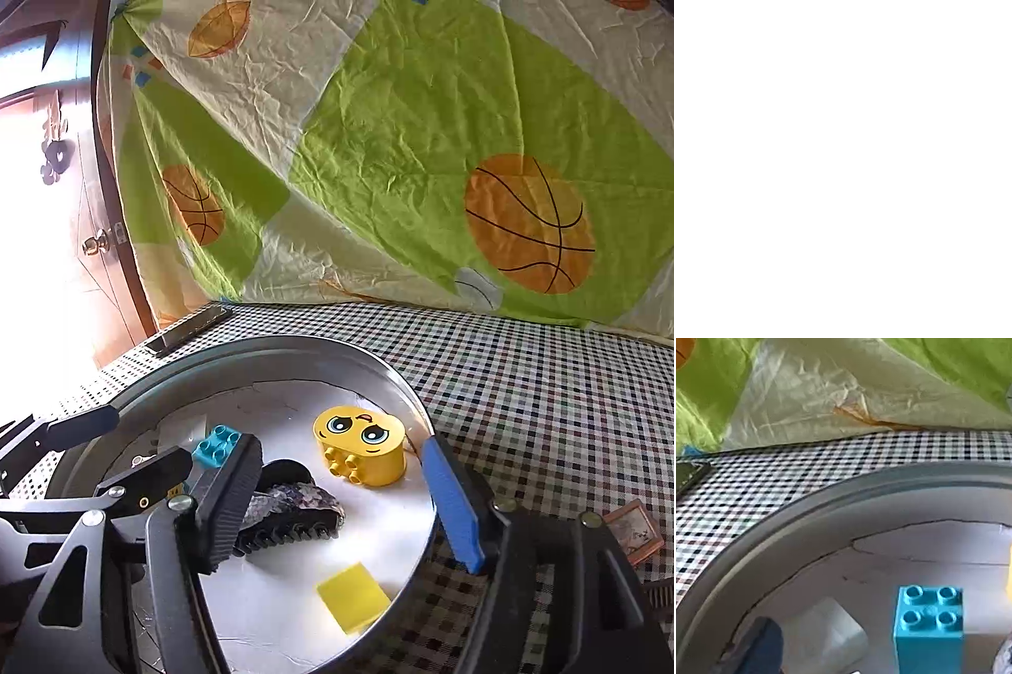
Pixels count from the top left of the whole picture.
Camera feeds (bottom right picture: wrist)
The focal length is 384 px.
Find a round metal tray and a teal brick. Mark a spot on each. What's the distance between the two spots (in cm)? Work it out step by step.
Round metal tray: at (709, 589), depth ~ 18.1 cm
Teal brick: at (928, 633), depth ~ 16.6 cm
Difference in the image plane ~ 11.3 cm
Depth difference = 18.1 - 16.6 = 1.5 cm
Straight-line distance = sqrt(difference in the image plane**2 + depth difference**2) = sqrt(11.3**2 + 1.5**2) = 11.4 cm
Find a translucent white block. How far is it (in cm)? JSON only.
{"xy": [825, 636], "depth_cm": 18.9}
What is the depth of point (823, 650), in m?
0.18
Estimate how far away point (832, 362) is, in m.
0.40
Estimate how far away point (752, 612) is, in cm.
21.3
